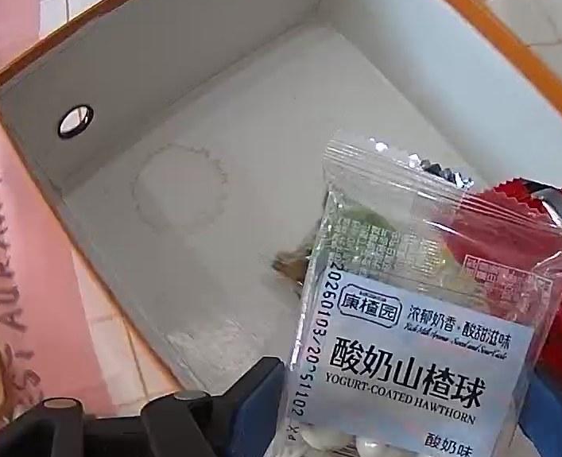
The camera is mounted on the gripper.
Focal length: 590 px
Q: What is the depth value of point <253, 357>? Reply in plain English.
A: Point <253, 357> sits about 293 millimeters away.
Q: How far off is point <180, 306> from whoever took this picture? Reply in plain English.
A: It's about 300 millimeters away.
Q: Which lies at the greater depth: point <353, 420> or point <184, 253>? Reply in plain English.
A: Point <184, 253>, it's more distant.
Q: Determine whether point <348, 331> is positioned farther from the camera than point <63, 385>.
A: No.
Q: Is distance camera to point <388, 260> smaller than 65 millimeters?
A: No.
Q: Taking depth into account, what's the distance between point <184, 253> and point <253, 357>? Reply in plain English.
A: roughly 65 millimeters
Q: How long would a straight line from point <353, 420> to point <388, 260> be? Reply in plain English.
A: About 39 millimeters.
